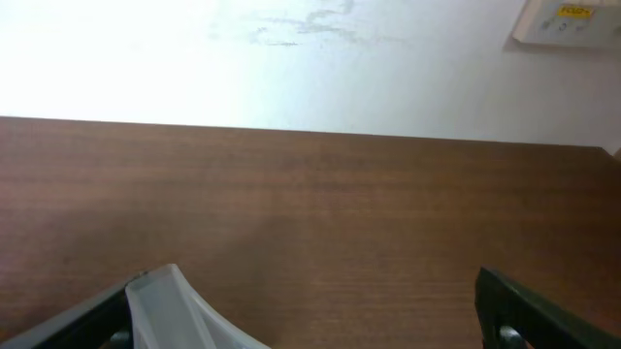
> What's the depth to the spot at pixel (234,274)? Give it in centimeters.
approx. 26.1 cm
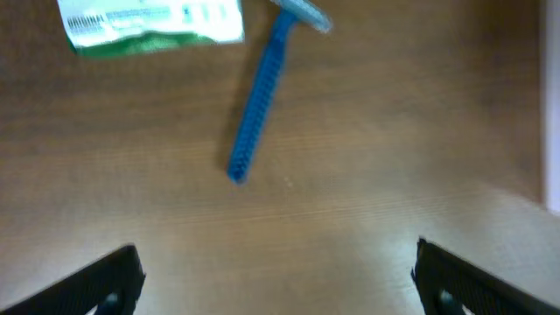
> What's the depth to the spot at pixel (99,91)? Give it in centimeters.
approx. 16.4 cm
